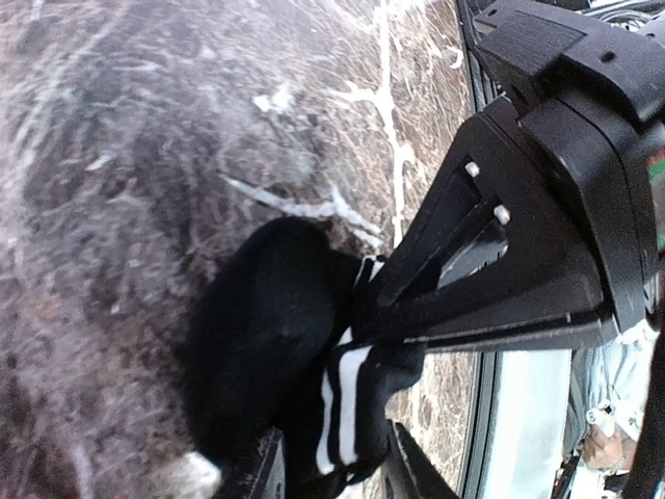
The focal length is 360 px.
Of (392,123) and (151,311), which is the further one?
(392,123)

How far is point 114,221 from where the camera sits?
7.4 centimetres

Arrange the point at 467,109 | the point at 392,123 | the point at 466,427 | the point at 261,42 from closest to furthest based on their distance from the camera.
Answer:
the point at 261,42 → the point at 392,123 → the point at 466,427 → the point at 467,109

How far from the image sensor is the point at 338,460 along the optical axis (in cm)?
8.2

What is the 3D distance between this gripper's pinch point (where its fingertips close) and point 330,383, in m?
0.017

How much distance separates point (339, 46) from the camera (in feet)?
0.472

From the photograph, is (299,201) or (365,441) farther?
(299,201)

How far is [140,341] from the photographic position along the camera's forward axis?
75 mm

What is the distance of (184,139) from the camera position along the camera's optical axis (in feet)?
0.291

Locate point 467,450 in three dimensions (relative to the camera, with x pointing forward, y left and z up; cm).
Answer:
(19.1, -9.1, -12.8)

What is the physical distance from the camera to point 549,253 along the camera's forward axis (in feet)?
0.199

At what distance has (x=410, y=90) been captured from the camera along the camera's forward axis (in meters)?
0.185

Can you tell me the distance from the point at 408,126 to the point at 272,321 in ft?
0.430

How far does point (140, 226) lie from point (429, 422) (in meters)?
0.158

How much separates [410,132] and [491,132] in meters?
0.098

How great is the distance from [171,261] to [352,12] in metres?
0.155

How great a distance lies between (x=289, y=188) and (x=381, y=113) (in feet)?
0.246

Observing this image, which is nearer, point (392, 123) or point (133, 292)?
point (133, 292)

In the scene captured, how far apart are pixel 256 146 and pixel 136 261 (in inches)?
2.02

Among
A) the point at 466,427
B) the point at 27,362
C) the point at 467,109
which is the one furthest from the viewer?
the point at 467,109

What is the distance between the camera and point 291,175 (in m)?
0.115

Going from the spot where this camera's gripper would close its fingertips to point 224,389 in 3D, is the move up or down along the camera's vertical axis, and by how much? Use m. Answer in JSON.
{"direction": "up", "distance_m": 0.018}

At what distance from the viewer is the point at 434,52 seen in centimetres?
22.5

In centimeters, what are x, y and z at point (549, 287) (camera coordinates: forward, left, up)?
(6.0, -4.4, -0.7)

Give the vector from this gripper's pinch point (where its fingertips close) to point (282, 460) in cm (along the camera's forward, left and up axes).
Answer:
(-0.7, 1.4, -0.3)

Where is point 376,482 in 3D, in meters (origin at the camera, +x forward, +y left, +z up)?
(0.127, -0.022, -0.097)

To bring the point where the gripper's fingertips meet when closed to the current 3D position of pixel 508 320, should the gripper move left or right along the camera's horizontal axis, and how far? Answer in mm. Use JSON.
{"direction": "right", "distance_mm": 39}
